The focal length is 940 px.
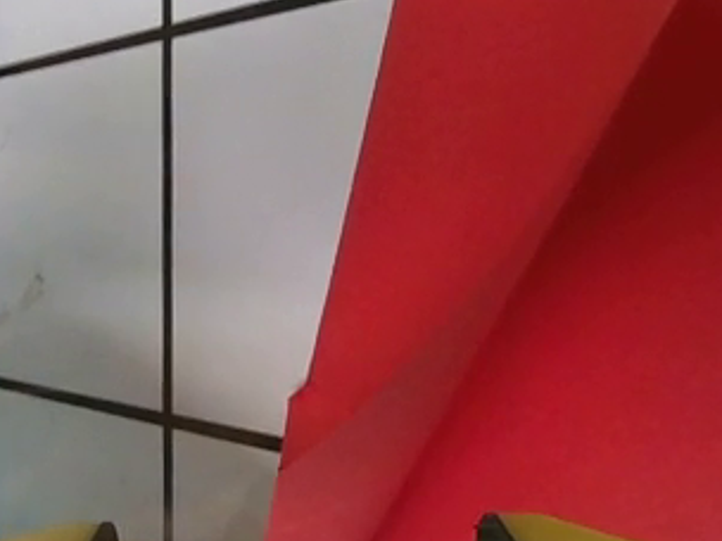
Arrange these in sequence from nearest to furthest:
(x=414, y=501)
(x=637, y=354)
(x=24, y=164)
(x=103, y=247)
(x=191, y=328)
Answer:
1. (x=637, y=354)
2. (x=414, y=501)
3. (x=191, y=328)
4. (x=103, y=247)
5. (x=24, y=164)

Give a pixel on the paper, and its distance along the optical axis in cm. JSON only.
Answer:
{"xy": [632, 281], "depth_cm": 15.9}

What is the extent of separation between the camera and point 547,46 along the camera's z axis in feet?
0.548

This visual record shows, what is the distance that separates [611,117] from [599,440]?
5.5 centimetres

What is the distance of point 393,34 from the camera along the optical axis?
0.188 meters

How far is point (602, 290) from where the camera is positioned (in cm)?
16.3

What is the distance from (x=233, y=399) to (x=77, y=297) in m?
0.069

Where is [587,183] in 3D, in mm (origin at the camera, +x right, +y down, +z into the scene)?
(38, -15, 163)

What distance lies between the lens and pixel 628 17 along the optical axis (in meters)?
0.158

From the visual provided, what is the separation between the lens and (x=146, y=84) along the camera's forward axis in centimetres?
24.2

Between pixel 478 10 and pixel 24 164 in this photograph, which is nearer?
pixel 478 10

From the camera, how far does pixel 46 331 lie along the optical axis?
0.909 ft

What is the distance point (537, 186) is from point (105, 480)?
0.155 meters

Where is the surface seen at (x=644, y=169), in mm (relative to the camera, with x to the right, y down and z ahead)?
(46, -17, 158)

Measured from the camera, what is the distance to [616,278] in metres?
0.161

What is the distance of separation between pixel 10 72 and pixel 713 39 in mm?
217

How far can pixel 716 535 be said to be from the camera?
0.505ft

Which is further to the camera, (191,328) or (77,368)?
(77,368)
